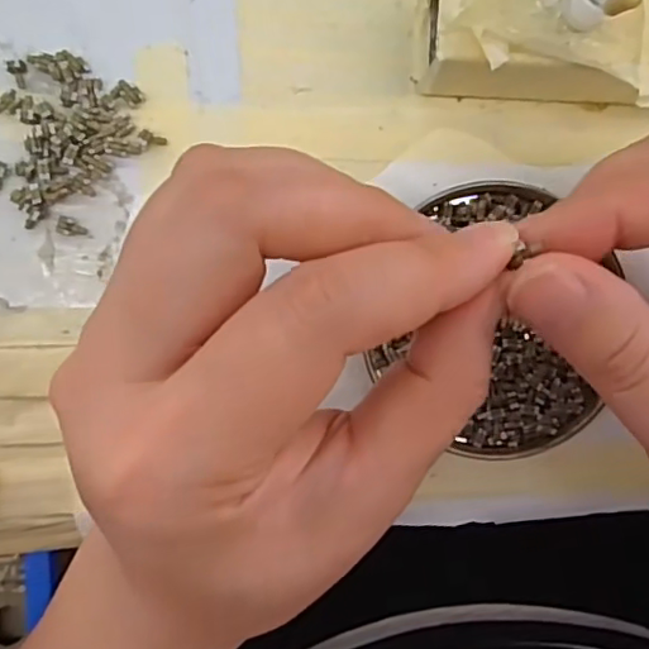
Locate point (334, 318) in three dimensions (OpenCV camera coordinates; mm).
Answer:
(2, -1, 117)

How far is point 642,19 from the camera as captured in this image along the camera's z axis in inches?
7.05

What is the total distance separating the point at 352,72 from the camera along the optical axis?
21.4cm

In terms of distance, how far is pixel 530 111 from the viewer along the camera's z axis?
21.3cm

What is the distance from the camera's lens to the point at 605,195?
13.5cm

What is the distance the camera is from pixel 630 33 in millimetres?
180

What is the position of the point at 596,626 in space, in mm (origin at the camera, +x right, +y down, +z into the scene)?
(119, 129, 306)

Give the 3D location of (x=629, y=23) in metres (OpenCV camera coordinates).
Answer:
(0.082, -0.081, 0.180)

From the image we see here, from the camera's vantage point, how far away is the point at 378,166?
215 mm

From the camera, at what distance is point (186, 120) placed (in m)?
0.21

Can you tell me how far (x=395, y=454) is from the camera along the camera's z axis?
14.4cm

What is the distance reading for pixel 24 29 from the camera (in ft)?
0.71
